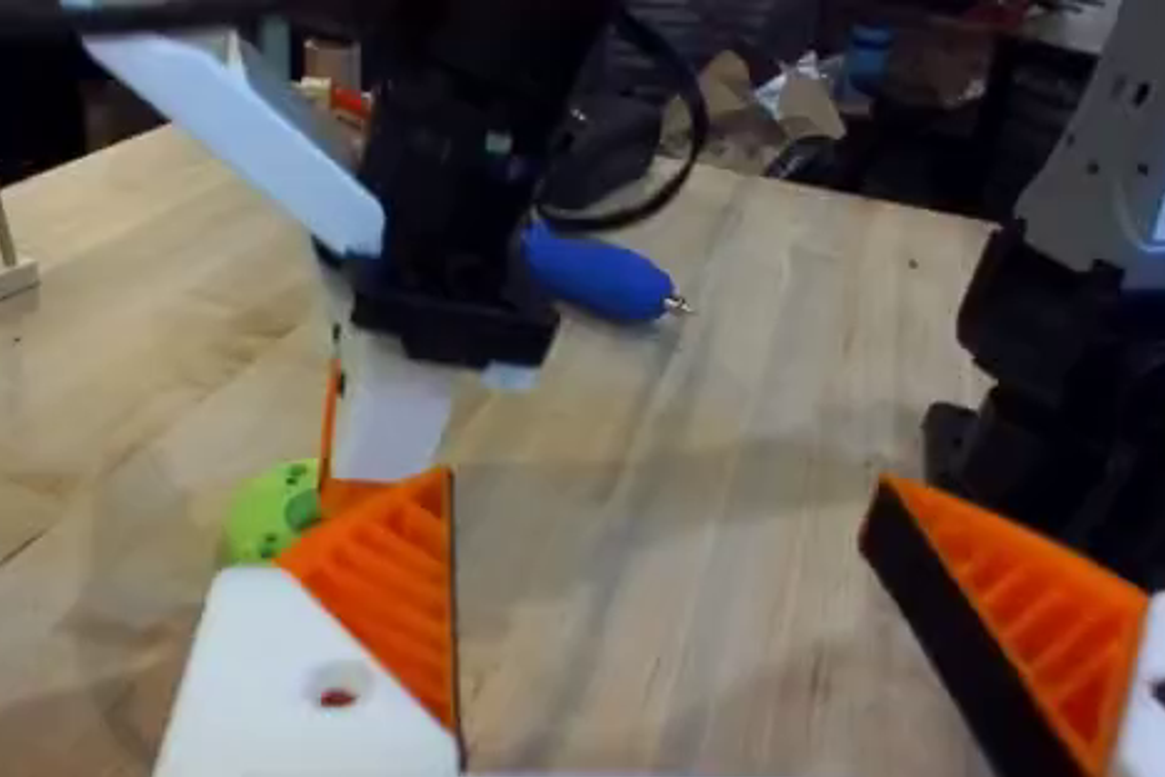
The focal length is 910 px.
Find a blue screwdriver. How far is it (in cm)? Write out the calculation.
Position in the image: (591, 272)
Edges: (592, 309), (617, 247)
Span in the image = √((617 − 592)² + (309 − 247)²) = 67 px
Physical span ≈ 4.4 cm
Distance = focal length × physical span ÷ span in the image = 910 × 4.4 ÷ 67 = 59.8 cm
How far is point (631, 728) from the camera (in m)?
0.350
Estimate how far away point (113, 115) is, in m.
2.318
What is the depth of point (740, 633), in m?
0.395
